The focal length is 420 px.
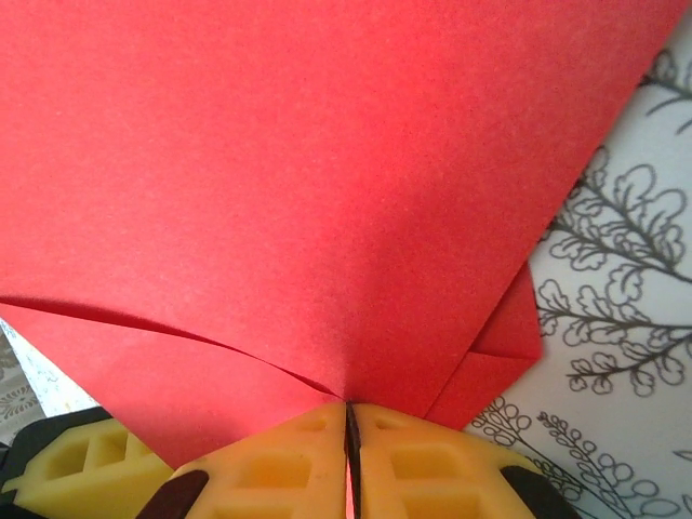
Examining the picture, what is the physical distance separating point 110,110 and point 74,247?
0.031 meters

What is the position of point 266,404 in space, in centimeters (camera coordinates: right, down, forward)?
(-1.8, 3.2, 9.3)

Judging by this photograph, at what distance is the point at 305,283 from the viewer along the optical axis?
0.074 metres

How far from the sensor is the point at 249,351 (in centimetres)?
8.7

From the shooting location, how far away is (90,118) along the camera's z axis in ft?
0.232

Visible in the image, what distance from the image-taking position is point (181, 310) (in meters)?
0.086

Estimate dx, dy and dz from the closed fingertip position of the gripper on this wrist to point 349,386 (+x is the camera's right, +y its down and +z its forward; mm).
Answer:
(-1, -11, -10)

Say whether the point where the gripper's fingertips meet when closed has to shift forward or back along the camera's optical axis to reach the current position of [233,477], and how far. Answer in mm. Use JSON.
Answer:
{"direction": "back", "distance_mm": 32}

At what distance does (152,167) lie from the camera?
7.2cm

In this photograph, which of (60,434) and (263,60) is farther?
(60,434)

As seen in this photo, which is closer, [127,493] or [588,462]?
[588,462]

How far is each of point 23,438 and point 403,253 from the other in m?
0.128

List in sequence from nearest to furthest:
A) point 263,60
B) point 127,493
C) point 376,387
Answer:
1. point 263,60
2. point 376,387
3. point 127,493

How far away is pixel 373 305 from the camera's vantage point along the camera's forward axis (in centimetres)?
7.0

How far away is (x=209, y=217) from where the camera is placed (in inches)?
2.91

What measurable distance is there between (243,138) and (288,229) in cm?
1.6

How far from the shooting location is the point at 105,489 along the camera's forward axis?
11.0 centimetres

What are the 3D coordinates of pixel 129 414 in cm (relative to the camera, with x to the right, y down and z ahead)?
(-5.3, 3.8, 10.1)

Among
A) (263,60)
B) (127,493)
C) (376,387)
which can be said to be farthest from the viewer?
(127,493)

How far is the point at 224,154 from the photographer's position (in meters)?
0.067

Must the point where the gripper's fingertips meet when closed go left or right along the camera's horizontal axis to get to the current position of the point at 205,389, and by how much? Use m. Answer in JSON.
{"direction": "left", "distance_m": 0.034}

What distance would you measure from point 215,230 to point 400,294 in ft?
0.113

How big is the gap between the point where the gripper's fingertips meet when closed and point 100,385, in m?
0.060

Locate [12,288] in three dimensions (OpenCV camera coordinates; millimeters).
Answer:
(-73, 6, 90)

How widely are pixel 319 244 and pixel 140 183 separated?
35mm
